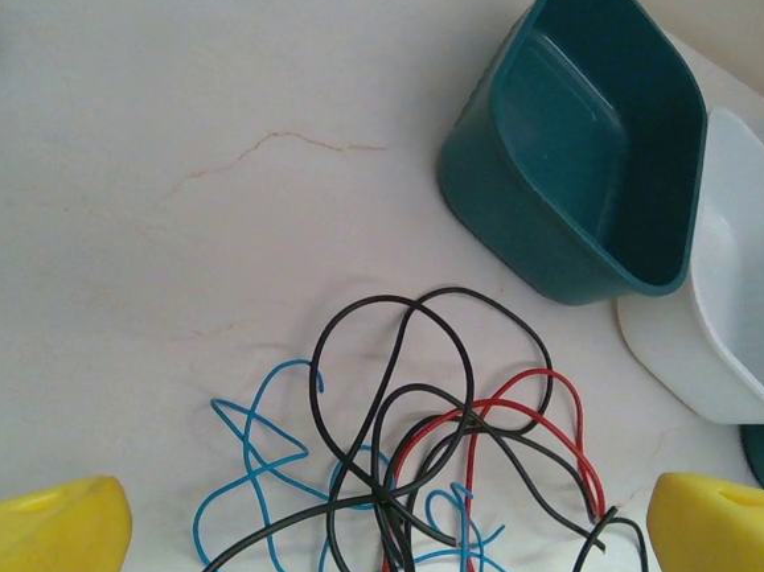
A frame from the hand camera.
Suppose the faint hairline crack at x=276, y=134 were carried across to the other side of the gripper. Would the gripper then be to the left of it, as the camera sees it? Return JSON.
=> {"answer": "yes"}
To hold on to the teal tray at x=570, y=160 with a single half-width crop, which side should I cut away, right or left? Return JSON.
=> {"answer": "left"}
